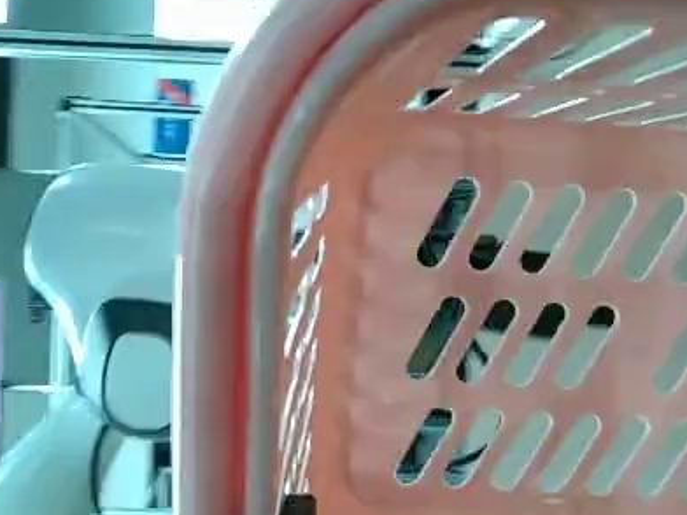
[INFO] measured distance the point at (x=400, y=44) to the point at (x=219, y=430) (centimeters): 5.9
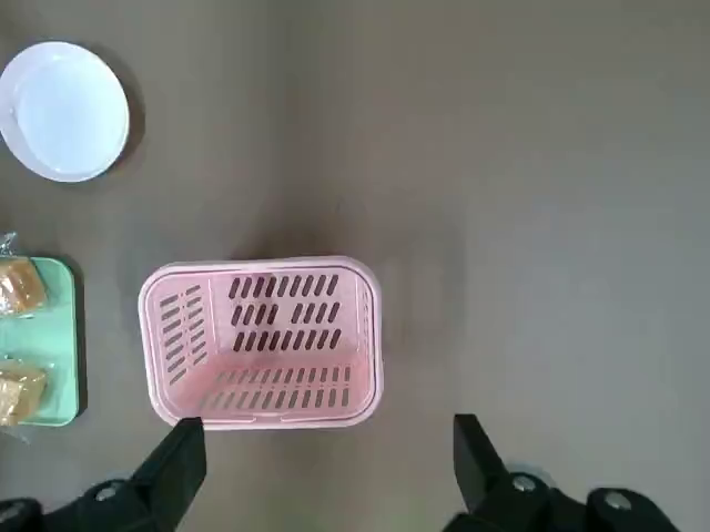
[INFO] measured distance the point at (x=1, y=173) to the point at (x=386, y=173) (centimeters): 55.8
